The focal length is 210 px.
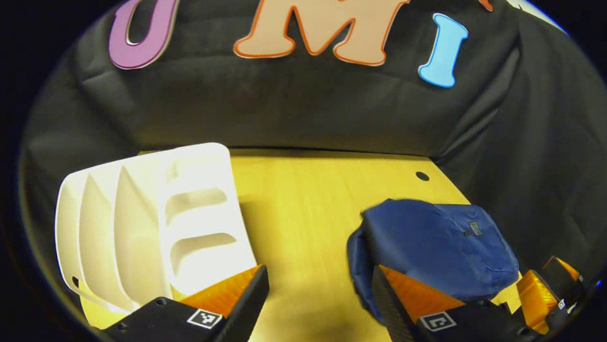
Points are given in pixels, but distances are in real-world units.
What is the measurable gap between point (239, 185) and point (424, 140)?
2.015ft

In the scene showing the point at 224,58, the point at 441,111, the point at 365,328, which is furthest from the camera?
the point at 441,111

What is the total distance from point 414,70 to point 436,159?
474 mm

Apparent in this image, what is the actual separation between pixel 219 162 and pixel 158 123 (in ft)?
1.217

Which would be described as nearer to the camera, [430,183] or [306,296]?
[306,296]

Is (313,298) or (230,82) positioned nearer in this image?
(313,298)

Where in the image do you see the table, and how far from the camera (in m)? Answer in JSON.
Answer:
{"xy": [311, 205], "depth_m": 0.466}

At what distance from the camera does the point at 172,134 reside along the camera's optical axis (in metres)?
0.515

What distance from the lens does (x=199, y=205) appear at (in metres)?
0.255

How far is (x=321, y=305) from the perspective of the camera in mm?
274

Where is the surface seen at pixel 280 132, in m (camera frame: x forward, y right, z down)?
(0.546, -0.064, -0.119)

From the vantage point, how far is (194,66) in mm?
351

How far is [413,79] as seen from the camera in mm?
441

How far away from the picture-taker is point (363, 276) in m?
0.304

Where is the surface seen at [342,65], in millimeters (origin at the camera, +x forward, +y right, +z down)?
(404, 81, -273)

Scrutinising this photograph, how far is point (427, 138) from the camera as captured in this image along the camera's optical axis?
2.020 ft

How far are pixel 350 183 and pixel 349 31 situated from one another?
0.438 metres

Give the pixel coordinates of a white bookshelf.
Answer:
(150, 226)

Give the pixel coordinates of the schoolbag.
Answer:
(436, 247)

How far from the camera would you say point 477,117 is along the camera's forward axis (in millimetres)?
533
